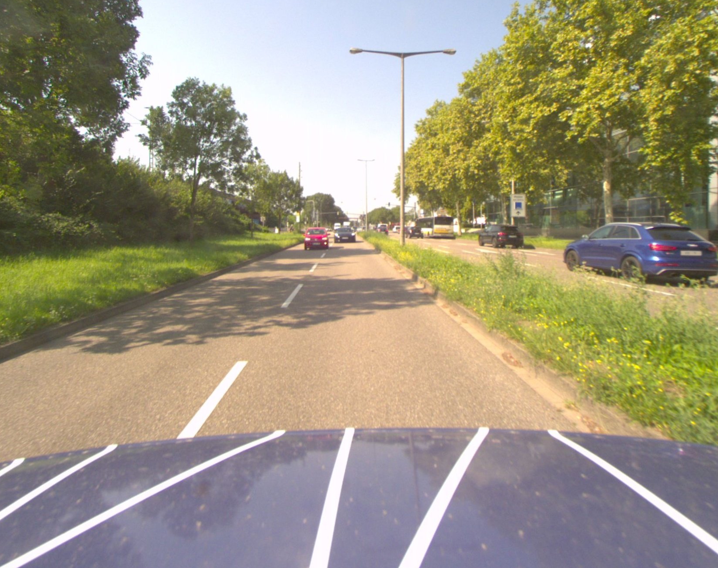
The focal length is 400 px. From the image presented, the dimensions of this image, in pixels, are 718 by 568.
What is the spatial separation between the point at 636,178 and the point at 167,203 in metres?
30.0

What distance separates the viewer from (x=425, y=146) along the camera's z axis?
47724 mm

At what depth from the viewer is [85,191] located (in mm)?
18347

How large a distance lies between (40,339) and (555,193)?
2391 inches

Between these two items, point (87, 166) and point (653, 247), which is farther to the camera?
point (87, 166)

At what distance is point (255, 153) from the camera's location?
21933mm

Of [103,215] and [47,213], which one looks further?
[103,215]

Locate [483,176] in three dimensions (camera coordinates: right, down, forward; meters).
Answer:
(10.99, -9.57, 34.39)

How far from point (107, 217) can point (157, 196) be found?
5.10m

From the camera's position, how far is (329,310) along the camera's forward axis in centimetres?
794

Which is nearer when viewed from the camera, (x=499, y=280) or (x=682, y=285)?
(x=499, y=280)

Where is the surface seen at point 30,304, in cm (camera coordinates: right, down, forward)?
(-608, 35, 727)

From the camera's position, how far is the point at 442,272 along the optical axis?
34.8 feet

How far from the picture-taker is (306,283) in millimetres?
11634

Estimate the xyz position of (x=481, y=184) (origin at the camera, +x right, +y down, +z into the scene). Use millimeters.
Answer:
(11433, -9423, 36621)

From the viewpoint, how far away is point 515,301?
6.51 m

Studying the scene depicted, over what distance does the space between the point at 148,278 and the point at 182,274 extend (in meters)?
0.83

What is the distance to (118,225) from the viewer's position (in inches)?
780

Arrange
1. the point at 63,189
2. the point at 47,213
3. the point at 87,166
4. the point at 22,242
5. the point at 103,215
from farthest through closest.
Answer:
the point at 87,166, the point at 103,215, the point at 63,189, the point at 47,213, the point at 22,242

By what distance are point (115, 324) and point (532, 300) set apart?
7.24 m

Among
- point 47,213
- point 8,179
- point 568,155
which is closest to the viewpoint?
point 8,179

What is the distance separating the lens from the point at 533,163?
92.1 feet

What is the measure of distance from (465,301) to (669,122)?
18.2 meters
